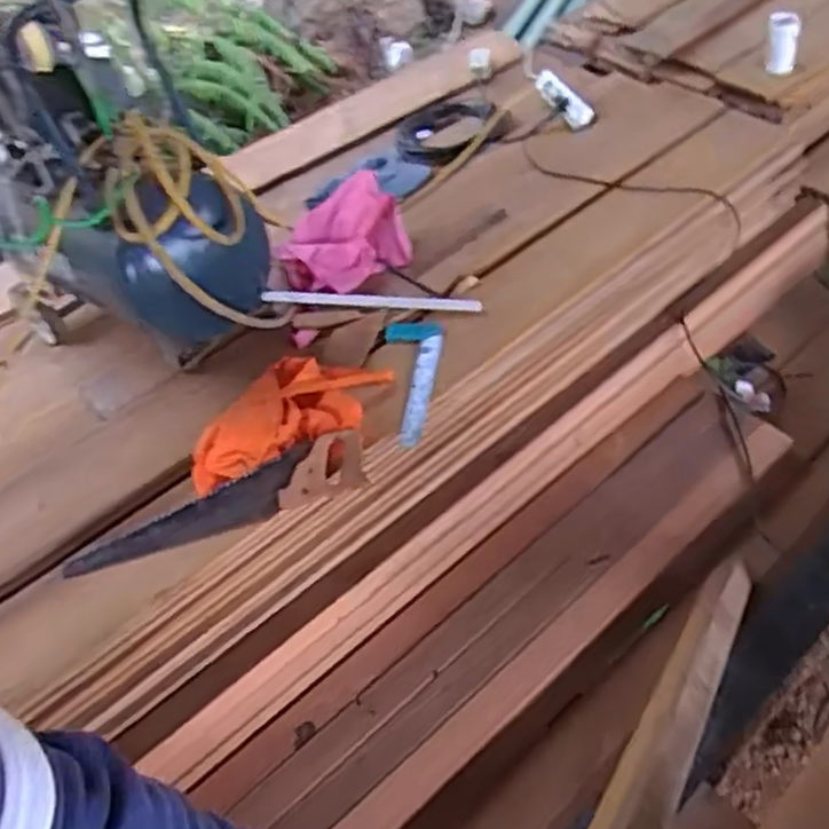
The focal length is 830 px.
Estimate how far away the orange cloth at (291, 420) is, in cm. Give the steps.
Edges: (191, 463), (394, 374)
Actual span ≈ 38.2 cm
Apparent span = √((394 - 191)² + (463 - 374)²) = 222 px
Depth = focal length × actual span / apparent span = 830 × 38.2 / 222 = 142.8 cm
